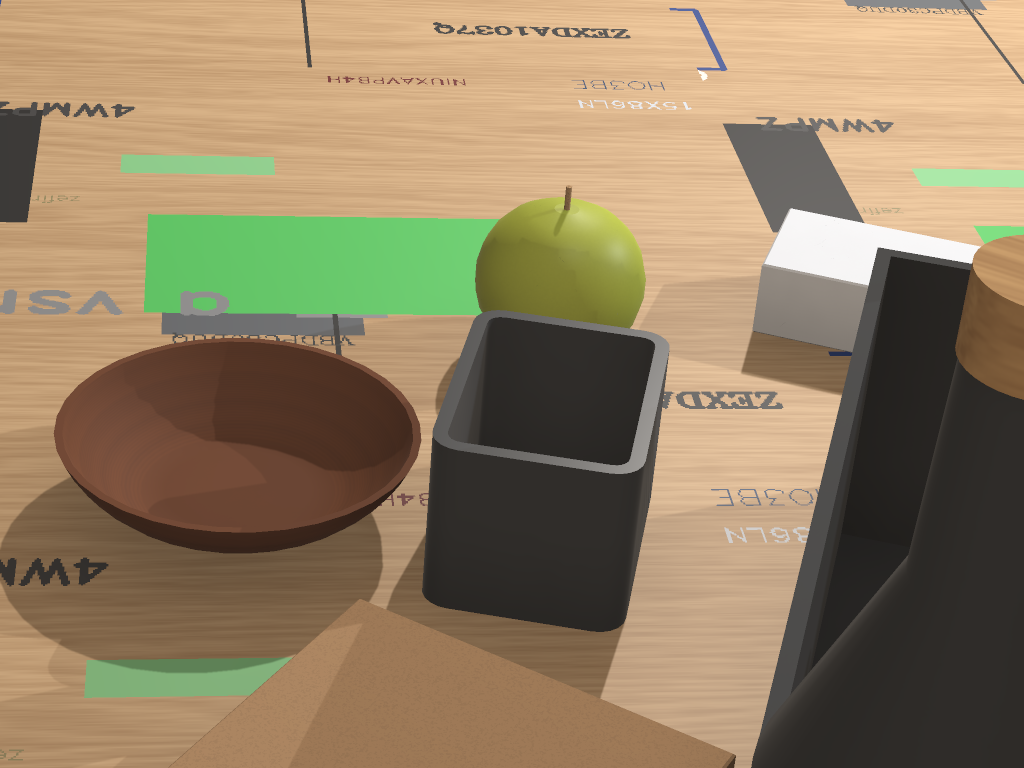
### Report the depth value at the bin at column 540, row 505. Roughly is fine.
The bin at column 540, row 505 appears at a camera distance of 770mm.

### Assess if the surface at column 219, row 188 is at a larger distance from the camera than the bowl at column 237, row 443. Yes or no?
Yes

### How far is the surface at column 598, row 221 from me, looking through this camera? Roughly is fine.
The distance between the lens and the surface at column 598, row 221 is 925mm.

